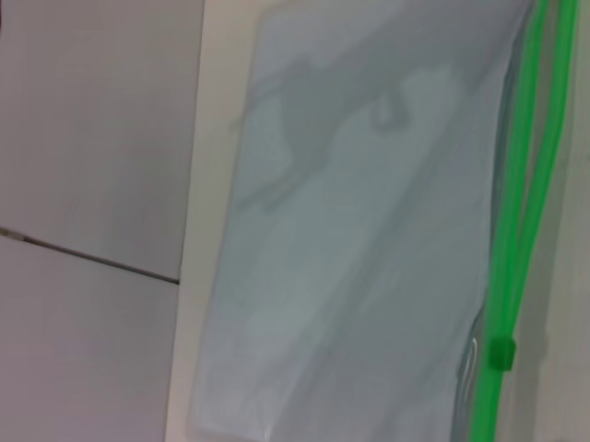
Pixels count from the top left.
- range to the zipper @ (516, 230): 26.8 centimetres.
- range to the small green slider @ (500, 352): 25.7 centimetres.
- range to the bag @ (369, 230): 33.0 centimetres.
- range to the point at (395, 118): 34.2 centimetres.
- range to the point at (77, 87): 41.0 centimetres.
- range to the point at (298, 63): 42.5 centimetres.
